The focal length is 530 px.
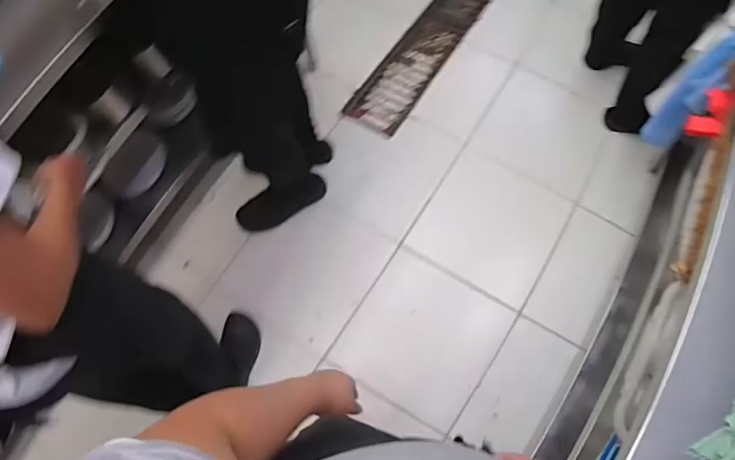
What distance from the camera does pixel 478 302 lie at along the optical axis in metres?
1.51

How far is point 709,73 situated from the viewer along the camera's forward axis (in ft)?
3.27

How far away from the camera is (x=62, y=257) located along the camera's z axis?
495mm

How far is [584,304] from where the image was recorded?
1.43 m

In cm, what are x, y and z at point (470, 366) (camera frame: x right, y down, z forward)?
(29.6, 39.3, 147.4)

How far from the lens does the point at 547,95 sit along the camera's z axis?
171.1 cm

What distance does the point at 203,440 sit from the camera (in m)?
0.36

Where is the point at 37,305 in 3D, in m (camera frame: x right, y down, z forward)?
(-0.335, 0.080, 0.461)

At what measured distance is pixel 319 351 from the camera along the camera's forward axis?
1.46 m

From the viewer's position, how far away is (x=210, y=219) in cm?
162.3

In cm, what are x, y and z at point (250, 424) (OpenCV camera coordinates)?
(-9.6, 16.1, 40.8)

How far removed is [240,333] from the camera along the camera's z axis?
1463mm
